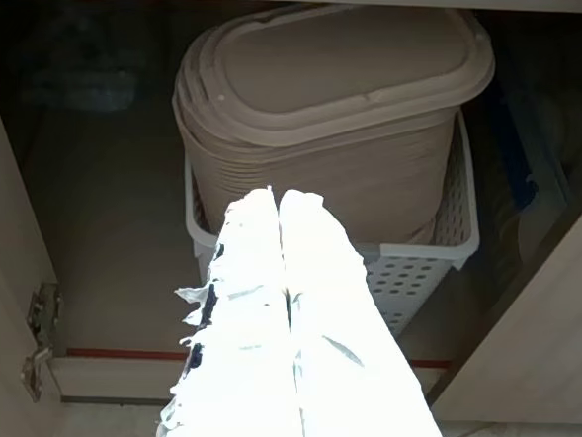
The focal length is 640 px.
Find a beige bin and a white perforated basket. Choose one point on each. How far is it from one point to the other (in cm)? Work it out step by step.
Beige bin: pixel (321, 88), depth: about 48.3 cm
White perforated basket: pixel (408, 268), depth: about 58.1 cm
Gap across the image: about 16.7 cm
Depth gap = 58.1 - 48.3 = 9.8 cm
Straight-line distance = sqrt(gap across the image^2 + depth gap^2) = sqrt(16.7^2 + 9.8^2) = 19.4 cm
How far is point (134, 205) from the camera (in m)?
0.836
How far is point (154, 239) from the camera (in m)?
0.801
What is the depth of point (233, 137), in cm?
48.2
